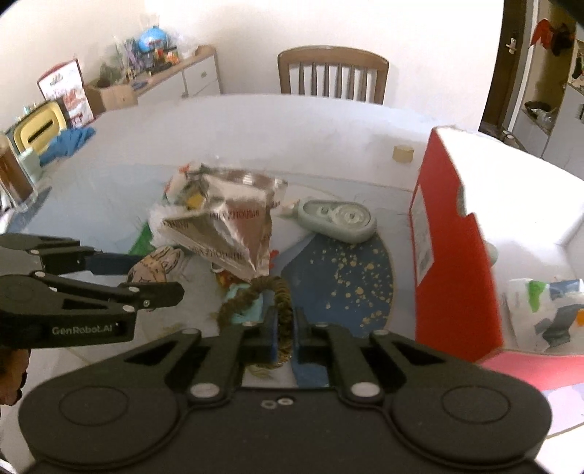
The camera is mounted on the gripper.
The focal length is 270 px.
Query: Compare the depth of the silver snack bag seen at (226, 226) and the spot at pixel (317, 20). Which is farther? Use a full sentence.
Result: In terms of distance to the camera, between the silver snack bag seen at (226, 226) and the spot at pixel (317, 20) the larger belongs to the spot at pixel (317, 20).
Query: Please verify whether the lens is less than 7 centimeters from the red open box seen at (453, 263).
Result: no
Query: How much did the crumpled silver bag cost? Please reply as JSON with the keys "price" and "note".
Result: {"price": null, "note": "The photo doesn't show what the bag cost, so I can't tell."}
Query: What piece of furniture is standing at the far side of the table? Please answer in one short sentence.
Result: A wooden chair with a slatted back is standing there.
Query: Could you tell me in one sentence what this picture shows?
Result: Black robot equipment reaches over a white table holding a crumpled silver bag, a brown fuzzy ring, a grey oval object and an open red and white box, with furniture in the background.
